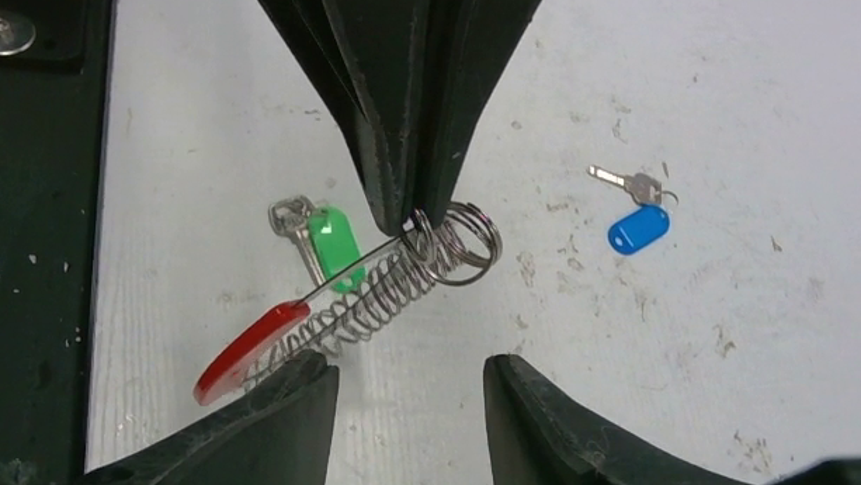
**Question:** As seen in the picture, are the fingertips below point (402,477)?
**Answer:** No

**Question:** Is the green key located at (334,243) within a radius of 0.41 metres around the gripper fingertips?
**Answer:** Yes

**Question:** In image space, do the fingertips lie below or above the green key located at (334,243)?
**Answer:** Below

